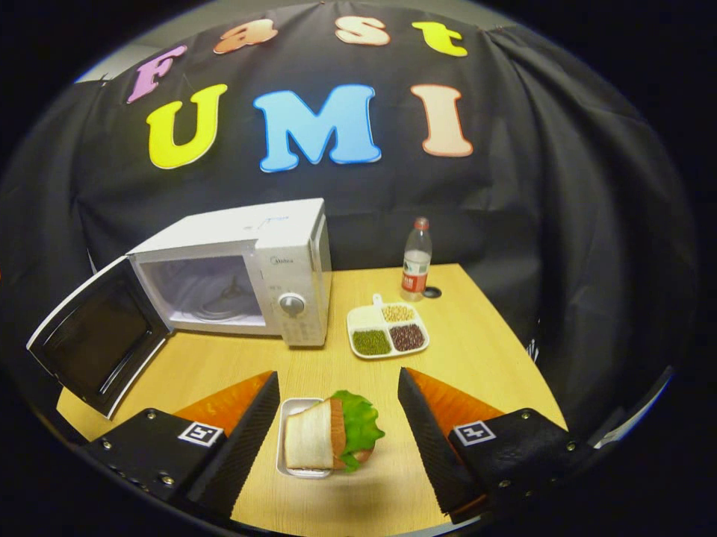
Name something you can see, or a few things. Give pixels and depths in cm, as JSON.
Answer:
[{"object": "bottle", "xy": [416, 261], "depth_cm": 53.4}, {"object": "microwave", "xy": [247, 268], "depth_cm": 36.9}, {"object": "table", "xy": [479, 350], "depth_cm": 41.8}, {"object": "sandwich", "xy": [329, 432], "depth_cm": 19.4}, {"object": "divided dish", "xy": [388, 330], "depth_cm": 47.9}]

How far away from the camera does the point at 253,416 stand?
84 mm

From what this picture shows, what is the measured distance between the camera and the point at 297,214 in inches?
18.57

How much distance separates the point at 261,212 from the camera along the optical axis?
1.658 ft

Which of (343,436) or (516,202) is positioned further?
(516,202)

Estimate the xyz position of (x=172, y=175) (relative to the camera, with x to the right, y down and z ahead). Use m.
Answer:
(-0.564, -0.335, 0.513)

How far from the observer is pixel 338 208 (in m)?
0.667

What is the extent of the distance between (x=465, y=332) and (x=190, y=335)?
66.1 centimetres

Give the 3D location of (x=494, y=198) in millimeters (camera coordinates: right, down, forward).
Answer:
(453, -262, 669)

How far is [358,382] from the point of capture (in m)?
0.378

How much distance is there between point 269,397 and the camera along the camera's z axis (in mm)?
112

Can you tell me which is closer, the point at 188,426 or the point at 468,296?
the point at 188,426

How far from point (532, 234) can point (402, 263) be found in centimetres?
52.1

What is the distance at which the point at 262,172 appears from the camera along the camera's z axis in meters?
0.584

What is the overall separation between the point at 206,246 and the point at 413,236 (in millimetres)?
424

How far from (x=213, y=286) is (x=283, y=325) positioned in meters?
0.237

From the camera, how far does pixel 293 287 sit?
0.360 metres

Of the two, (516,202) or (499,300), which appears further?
(499,300)
